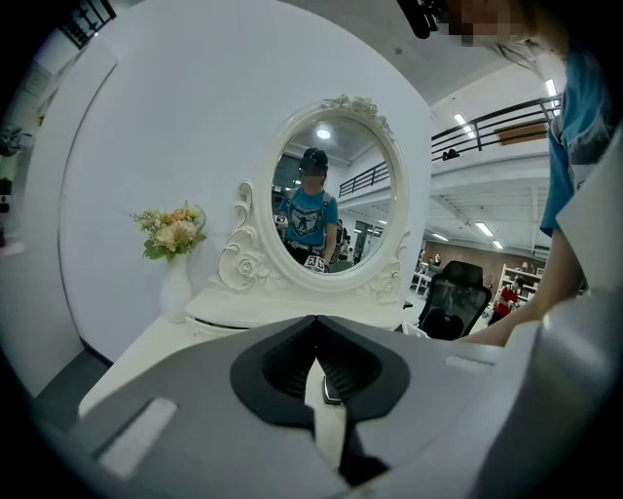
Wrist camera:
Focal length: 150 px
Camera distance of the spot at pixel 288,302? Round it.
approx. 0.44 meters
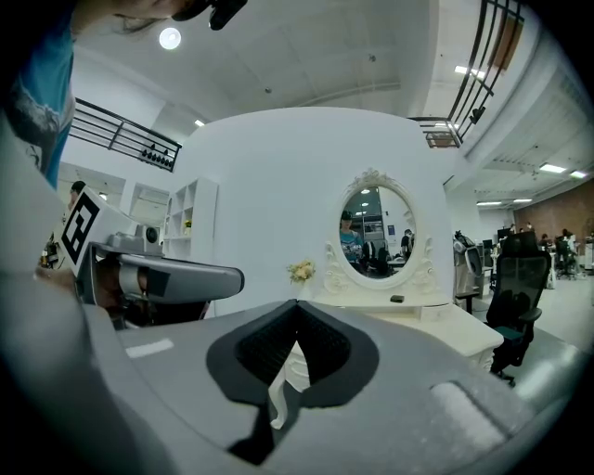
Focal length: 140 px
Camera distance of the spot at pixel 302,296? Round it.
approx. 0.80 meters
